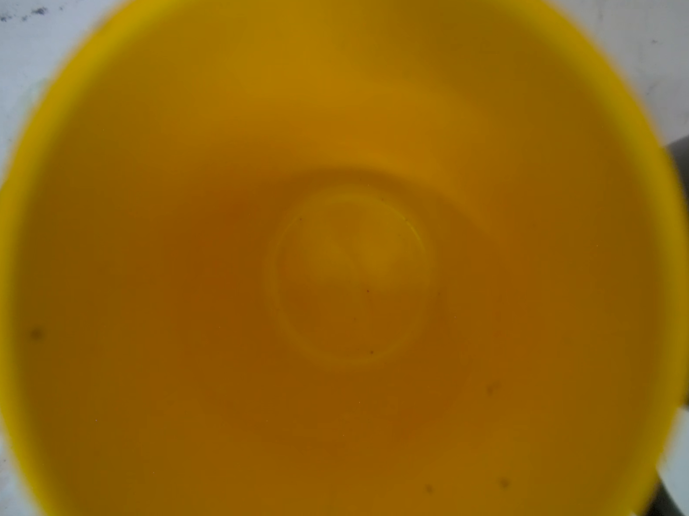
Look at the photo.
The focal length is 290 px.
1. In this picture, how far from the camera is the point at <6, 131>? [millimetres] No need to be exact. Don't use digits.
One hundred fifty-four millimetres.
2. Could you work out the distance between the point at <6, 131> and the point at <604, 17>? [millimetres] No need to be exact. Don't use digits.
Two hundred ninety-six millimetres.
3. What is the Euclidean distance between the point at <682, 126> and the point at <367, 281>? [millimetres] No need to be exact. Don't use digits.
One hundred sixty-three millimetres.
